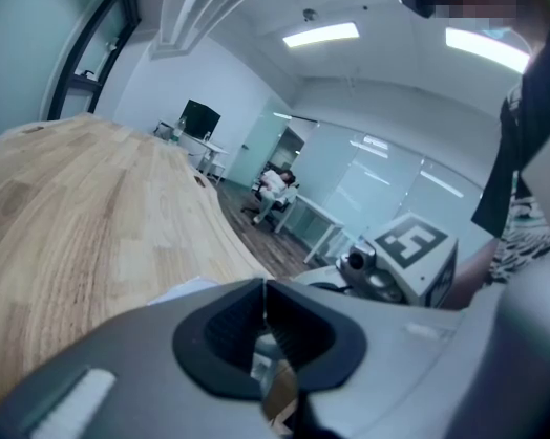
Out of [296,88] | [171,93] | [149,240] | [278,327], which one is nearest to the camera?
[278,327]

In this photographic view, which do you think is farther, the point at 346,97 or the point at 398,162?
the point at 346,97

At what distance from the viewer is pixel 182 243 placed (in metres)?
0.28

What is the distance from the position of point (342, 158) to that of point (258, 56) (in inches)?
116.62

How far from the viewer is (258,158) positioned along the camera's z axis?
13.264 feet

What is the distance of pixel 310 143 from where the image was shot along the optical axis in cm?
339.8

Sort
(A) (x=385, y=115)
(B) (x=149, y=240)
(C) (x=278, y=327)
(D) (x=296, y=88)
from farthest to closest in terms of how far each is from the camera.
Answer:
(D) (x=296, y=88)
(A) (x=385, y=115)
(B) (x=149, y=240)
(C) (x=278, y=327)

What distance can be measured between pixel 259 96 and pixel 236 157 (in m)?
1.59

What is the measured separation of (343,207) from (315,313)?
119.21 inches

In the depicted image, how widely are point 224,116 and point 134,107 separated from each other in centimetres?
176.4

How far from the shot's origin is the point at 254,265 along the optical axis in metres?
0.36

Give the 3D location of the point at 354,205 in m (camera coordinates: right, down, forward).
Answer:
(1.422, -0.224, 2.703)

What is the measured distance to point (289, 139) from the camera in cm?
403.4

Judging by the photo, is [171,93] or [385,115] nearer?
[171,93]

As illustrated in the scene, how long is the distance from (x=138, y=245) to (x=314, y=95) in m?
4.70

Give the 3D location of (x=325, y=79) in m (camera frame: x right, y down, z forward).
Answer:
(1.423, -3.623, 3.150)

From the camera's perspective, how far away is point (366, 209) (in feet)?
8.39

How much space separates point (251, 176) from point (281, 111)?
1975 mm

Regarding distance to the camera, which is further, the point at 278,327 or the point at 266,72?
the point at 266,72

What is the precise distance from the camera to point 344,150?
288.6 centimetres

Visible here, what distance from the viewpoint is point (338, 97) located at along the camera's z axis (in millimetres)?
2951

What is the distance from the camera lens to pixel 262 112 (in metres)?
3.35

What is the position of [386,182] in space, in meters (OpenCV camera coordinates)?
(1.909, -0.580, 2.374)
